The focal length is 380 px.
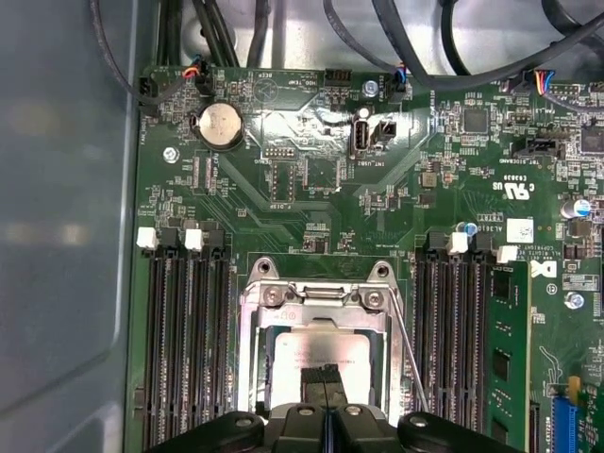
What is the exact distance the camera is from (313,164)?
0.179 meters

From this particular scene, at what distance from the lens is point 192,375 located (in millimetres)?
173

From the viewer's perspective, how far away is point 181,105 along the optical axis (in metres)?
0.180

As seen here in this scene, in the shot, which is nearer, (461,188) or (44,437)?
(44,437)

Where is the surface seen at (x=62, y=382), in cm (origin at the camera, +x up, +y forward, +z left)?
(-5.4, 13.0, 8.3)

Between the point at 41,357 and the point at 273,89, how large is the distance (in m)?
0.144

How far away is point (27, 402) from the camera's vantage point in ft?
0.372

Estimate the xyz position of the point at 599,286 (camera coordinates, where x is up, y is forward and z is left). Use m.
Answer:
(-0.027, 0.178, -0.144)

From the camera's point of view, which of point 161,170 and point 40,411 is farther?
point 161,170

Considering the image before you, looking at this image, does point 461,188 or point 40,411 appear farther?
point 461,188

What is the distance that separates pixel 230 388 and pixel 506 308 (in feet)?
0.417

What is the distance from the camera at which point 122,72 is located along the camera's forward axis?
16.6 cm

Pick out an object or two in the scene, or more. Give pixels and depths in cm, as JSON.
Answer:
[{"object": "cpu cover", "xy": [322, 297], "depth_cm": 17.1}, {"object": "lever", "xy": [409, 351], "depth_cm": 17.3}]

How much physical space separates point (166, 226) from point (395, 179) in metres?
0.111

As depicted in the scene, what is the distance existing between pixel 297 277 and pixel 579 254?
135mm

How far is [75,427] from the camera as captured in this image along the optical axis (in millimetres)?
139

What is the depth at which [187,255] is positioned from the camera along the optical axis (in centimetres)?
17.1

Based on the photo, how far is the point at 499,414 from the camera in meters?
0.159
